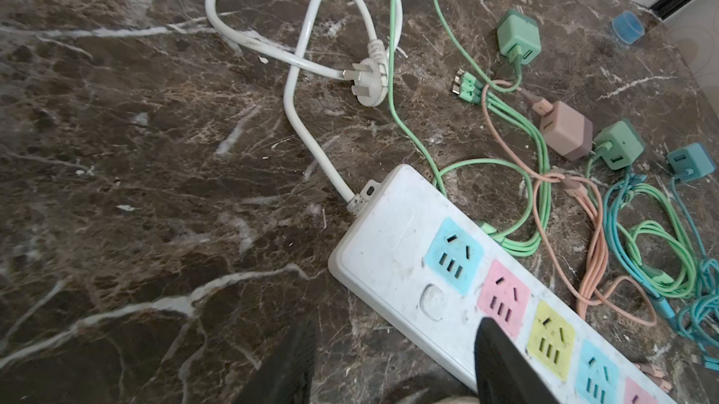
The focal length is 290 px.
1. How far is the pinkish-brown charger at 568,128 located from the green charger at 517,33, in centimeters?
10.9 cm
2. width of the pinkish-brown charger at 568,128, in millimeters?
Something like 44 mm.
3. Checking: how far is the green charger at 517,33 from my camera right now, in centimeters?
The depth is 30.9 cm.
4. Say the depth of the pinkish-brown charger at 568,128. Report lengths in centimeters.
Maybe 28.6 cm.
